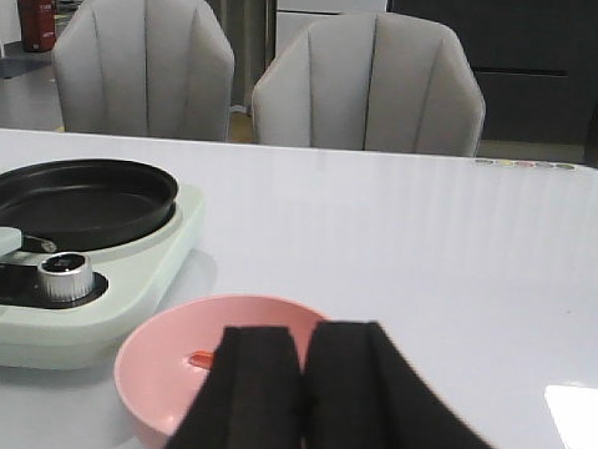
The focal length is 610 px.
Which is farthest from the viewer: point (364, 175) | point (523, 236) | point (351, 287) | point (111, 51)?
point (111, 51)

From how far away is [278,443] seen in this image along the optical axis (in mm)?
80

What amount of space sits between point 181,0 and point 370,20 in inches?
25.99

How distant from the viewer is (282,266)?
56.7 centimetres

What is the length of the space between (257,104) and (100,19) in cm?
69.5

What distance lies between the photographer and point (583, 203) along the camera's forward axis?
74.7 centimetres

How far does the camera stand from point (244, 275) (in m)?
0.549

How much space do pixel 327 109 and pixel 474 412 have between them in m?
0.993

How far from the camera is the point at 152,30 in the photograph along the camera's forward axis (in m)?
1.721

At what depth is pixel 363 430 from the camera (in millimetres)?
85

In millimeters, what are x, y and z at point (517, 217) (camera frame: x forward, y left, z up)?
(699, -246, 8)

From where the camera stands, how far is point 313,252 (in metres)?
0.594

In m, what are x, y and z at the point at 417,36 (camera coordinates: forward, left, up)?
(1.278, -0.249, 0.392)

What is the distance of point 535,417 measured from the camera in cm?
39.8

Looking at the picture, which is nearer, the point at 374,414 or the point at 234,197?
the point at 374,414

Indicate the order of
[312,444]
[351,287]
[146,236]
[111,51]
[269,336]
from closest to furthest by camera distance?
[312,444], [269,336], [146,236], [351,287], [111,51]

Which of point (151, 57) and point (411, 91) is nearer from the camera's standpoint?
point (411, 91)

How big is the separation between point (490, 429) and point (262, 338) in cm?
32.4

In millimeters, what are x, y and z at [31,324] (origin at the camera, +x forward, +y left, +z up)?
(363, 157, -59)

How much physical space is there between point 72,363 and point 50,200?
8.17 inches

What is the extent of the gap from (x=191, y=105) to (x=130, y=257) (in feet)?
4.459

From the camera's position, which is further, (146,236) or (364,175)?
(364,175)

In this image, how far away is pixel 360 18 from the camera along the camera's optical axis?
52.19 inches
